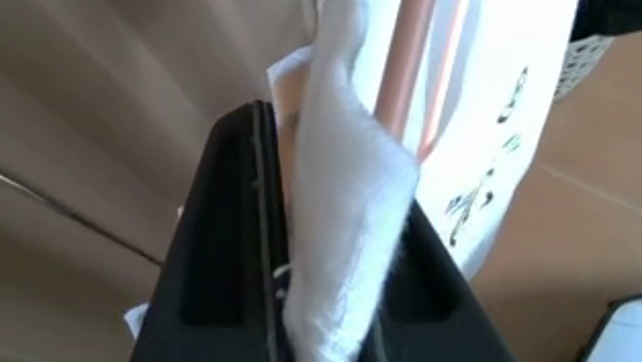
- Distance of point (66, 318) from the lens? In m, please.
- It's roughly 1.132 m from the lens.
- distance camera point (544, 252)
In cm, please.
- About 131.9 cm from the camera.
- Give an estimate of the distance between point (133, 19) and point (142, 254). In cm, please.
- 44.7 cm
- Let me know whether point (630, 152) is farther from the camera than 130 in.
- no
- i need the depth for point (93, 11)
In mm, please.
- Roughly 890 mm.
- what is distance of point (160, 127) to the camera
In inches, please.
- Depth: 44.2 in.
